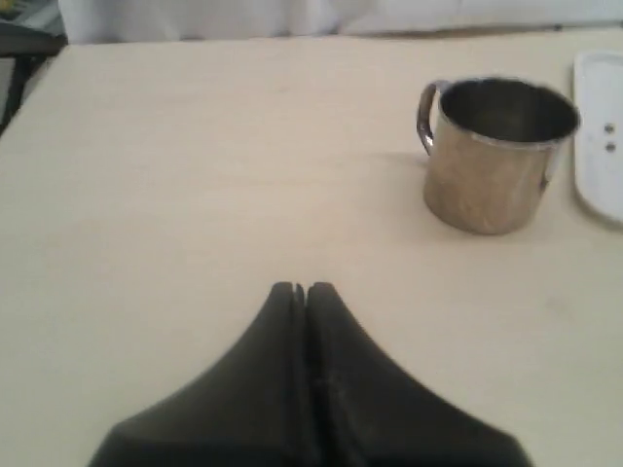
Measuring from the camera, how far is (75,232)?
1.109ft

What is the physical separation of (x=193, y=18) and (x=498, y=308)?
17.42 inches

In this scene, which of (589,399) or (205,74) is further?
(205,74)

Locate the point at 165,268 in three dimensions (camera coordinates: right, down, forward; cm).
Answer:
(-9.2, 3.7, 31.0)

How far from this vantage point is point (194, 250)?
0.320 meters

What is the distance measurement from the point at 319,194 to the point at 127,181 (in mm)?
152

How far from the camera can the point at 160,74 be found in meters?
0.505

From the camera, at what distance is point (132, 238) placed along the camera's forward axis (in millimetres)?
331

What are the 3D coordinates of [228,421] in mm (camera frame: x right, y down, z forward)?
(-10, 26, 59)

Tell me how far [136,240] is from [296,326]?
10.35 inches

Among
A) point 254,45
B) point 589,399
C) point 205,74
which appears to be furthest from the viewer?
point 254,45

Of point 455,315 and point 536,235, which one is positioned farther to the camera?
point 536,235

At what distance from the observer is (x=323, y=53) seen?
20.76 inches

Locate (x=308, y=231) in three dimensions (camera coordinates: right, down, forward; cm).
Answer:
(-0.1, 1.4, 33.0)

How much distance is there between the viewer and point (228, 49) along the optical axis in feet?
1.782

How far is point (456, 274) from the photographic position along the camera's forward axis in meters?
0.297

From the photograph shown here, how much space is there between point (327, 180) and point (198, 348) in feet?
0.532

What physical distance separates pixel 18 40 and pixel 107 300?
1.486ft

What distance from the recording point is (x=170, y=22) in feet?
1.764

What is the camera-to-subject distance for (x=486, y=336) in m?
0.265

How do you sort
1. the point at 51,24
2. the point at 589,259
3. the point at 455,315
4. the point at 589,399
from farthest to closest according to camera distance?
the point at 51,24, the point at 589,259, the point at 455,315, the point at 589,399

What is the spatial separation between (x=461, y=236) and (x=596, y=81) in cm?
26.1
